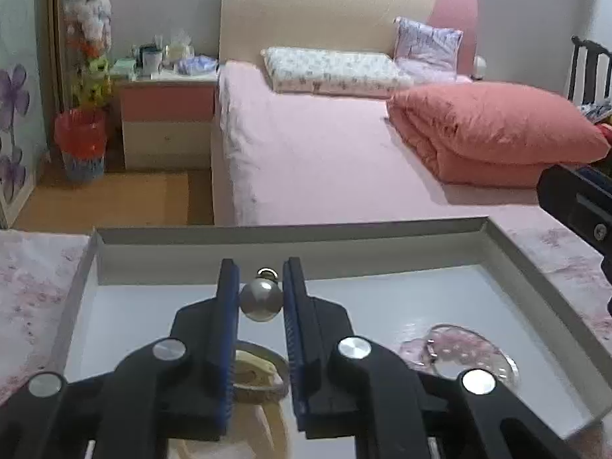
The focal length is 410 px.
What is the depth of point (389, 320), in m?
0.26
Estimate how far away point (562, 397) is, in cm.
18.1
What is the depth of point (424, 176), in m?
1.14
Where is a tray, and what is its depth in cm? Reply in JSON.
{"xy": [407, 277], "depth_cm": 29.4}
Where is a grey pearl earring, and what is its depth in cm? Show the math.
Pixel: (260, 297)
Edge pixels: (246, 314), (278, 282)
Span in the image = sqrt((278 - 246)**2 + (314 - 282)**2) = 45 px
Physical span ~ 1.4 cm
Depth = focal length * physical span / span in the image = 410 * 1.4 / 45 = 12.8 cm
